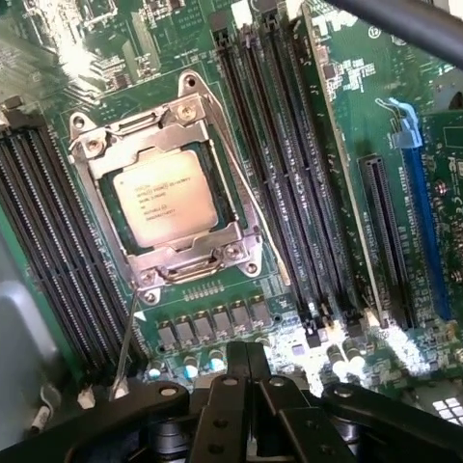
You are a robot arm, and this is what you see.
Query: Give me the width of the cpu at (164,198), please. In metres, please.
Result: Around 0.043 m across.
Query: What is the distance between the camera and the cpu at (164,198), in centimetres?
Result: It's roughly 18.0 cm from the lens.
